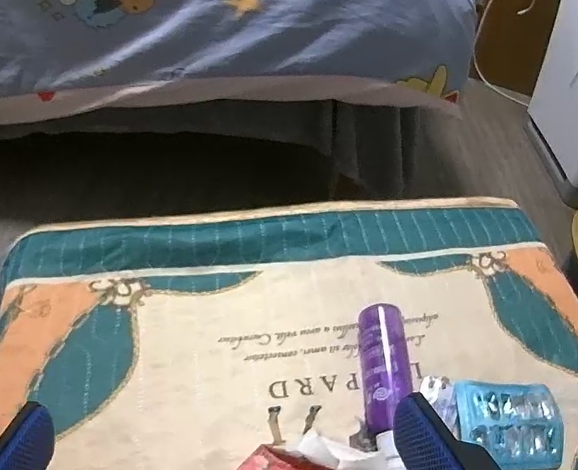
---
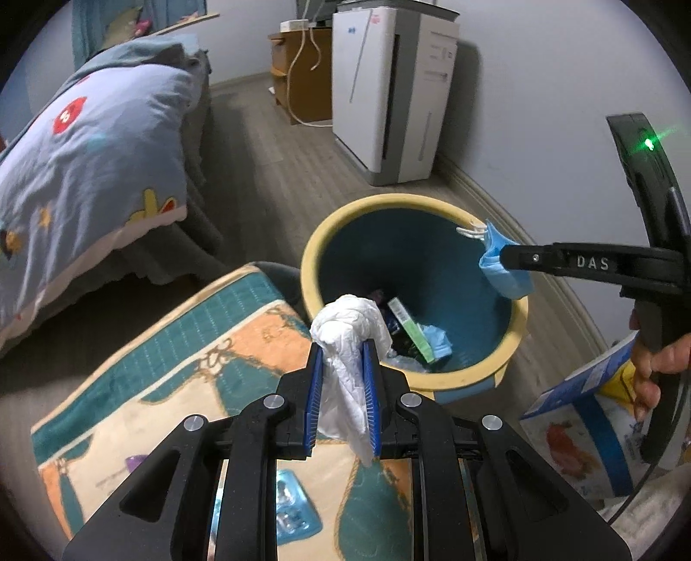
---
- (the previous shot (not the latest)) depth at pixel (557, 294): 0.360 meters
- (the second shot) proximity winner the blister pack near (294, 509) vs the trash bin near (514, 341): the blister pack
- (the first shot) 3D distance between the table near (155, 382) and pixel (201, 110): 0.437 meters
